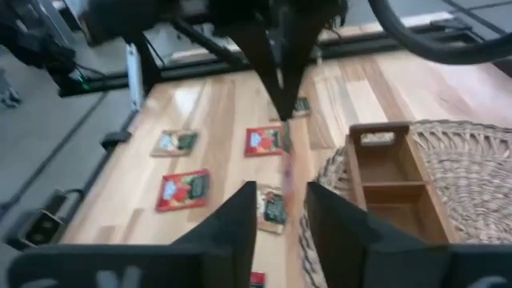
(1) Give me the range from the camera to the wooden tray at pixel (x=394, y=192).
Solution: Estimated at 28.2 centimetres.
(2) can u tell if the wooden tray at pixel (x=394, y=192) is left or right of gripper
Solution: Right, as far as I can tell.
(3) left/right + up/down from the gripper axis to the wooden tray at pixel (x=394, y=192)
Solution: The gripper should go 13.9 centimetres to the right and 9.1 centimetres down.
